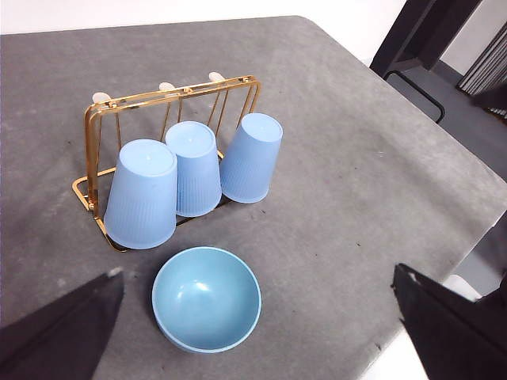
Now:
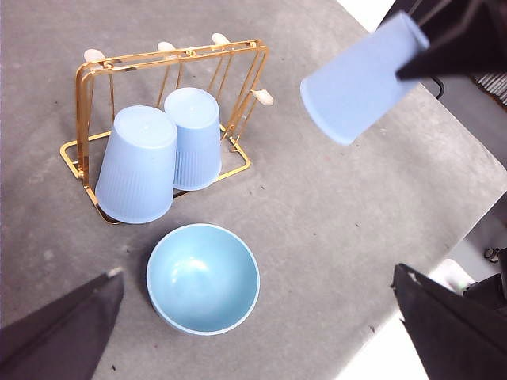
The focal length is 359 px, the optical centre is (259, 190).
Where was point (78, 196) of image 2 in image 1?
[89, 227]
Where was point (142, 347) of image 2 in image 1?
[150, 369]
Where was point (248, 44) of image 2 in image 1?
[241, 80]
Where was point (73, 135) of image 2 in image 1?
[84, 171]
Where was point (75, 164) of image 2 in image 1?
[86, 197]
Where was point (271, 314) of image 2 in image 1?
[275, 334]
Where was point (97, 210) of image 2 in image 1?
[106, 240]
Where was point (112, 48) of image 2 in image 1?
[120, 91]
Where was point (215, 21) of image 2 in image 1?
[215, 62]
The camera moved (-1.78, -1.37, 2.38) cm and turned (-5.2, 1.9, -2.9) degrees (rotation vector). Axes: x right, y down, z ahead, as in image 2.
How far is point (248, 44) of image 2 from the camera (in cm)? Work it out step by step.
Match in image 1: (241, 80)
Lens distortion: small
Without the rotation = (241, 80) rotated by (5.2, -1.9, 2.9) degrees = (235, 42)
Parallax in x = 235 - 248 = -13 px
Pixels from centre = 235 - 259 = -24 px
Depth = (focal length * move right - pixels from centre * move ahead) / parallax = (359 * (-1.78) - (-24) * 2.38) / (-13) = (-639.02 - (-57.12)) / (-13) = -581.9 / (-13) = 44.8 cm
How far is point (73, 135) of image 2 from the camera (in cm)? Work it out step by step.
Match in image 1: (84, 171)
Lens distortion: small
Without the rotation = (84, 171) rotated by (5.2, -1.9, 2.9) degrees = (69, 128)
Parallax in y = 128 - 135 = -7 px, too small to triangulate
Estimated depth ≈ 47.9 cm
